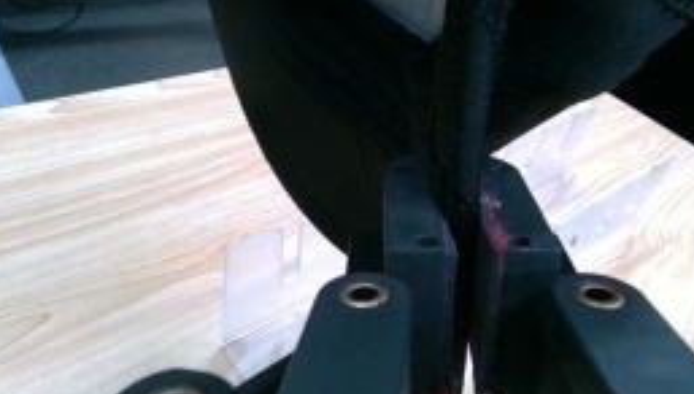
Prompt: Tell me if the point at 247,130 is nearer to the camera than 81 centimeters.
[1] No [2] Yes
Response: [2] Yes

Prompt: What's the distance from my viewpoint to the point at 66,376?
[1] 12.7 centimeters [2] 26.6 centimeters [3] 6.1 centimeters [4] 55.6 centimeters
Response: [2] 26.6 centimeters

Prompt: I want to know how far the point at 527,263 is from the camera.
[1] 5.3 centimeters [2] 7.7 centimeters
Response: [2] 7.7 centimeters

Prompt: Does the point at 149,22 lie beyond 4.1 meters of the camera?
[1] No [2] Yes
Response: [1] No

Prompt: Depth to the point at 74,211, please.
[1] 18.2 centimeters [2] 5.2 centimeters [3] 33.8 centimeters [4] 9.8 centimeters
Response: [3] 33.8 centimeters

